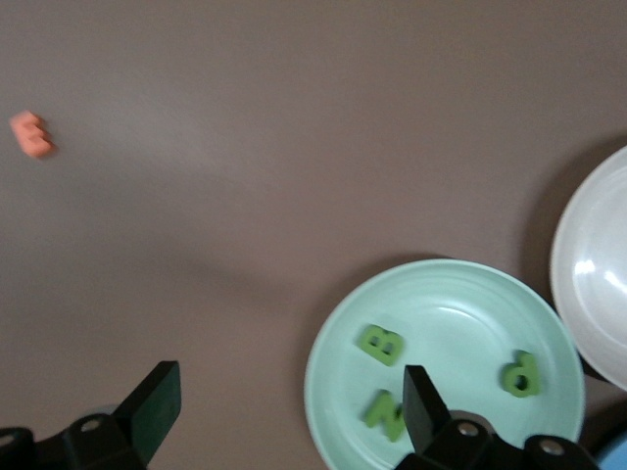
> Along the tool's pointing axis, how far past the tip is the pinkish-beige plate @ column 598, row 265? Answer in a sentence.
In the pointing direction, the distance still to close between the jaws and the pinkish-beige plate @ column 598, row 265 is 122 mm.
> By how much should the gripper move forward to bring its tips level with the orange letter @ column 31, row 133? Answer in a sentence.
The along-axis distance from the fingertips to the orange letter @ column 31, row 133 works out to 154 mm.
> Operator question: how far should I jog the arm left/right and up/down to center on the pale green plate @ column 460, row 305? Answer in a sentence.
Lining the jaws up with the pale green plate @ column 460, row 305 requires a translation of 120 mm right and 1 mm up.
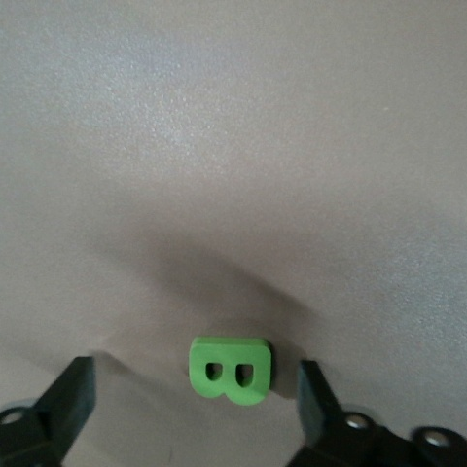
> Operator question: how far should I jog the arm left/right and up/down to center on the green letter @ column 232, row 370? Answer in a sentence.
Lining the jaws up with the green letter @ column 232, row 370 requires a translation of 15 mm right and 13 mm up.
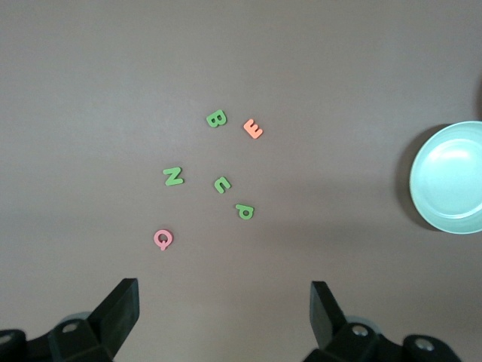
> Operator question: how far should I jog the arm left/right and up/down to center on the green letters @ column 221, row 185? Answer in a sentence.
Lining the jaws up with the green letters @ column 221, row 185 requires a translation of 29 mm left and 28 mm up.
